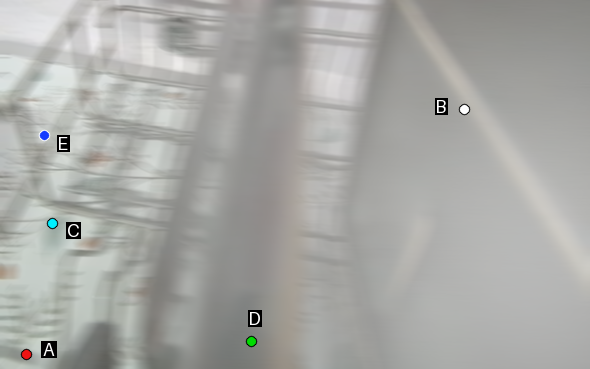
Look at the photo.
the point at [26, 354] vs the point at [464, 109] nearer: The point at [464, 109]
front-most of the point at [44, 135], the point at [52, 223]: The point at [52, 223]
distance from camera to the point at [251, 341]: 66 mm
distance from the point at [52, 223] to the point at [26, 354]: 77 mm
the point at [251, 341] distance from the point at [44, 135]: 298 mm
